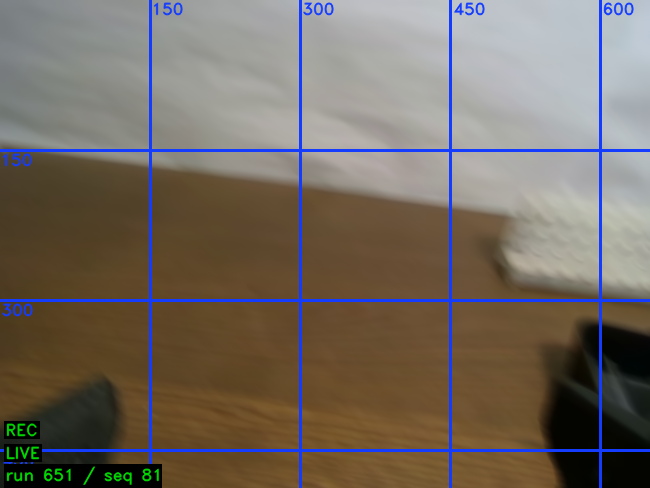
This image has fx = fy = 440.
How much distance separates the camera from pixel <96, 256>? About 43.8 cm.
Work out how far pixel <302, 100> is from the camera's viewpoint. About 58.6 cm.
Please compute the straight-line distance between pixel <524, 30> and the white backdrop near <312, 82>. About 26.6 cm.
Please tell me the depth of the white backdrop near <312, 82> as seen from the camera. About 57.3 cm.
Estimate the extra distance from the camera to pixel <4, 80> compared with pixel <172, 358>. About 28.2 cm.
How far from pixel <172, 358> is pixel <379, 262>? About 24.2 cm.
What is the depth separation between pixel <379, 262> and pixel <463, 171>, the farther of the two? About 12.6 cm.
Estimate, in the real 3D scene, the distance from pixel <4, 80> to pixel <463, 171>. About 65.7 cm.
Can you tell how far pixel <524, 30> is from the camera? About 52.1 cm.
